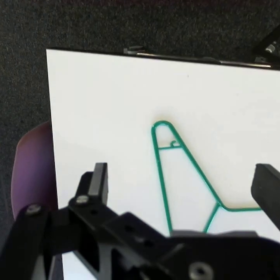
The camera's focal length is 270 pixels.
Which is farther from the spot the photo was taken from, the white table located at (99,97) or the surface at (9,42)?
the surface at (9,42)
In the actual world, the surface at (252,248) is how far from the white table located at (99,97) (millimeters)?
Estimated: 472 mm.
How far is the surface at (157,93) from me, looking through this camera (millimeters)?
Roughly 508 mm from the viewpoint.
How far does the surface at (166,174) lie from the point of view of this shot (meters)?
Roughly 0.585 m from the viewpoint.
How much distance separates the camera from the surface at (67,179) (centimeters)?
It's 62.4 cm away.
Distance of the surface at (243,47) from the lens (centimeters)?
It's roughly 114.3 cm from the lens.
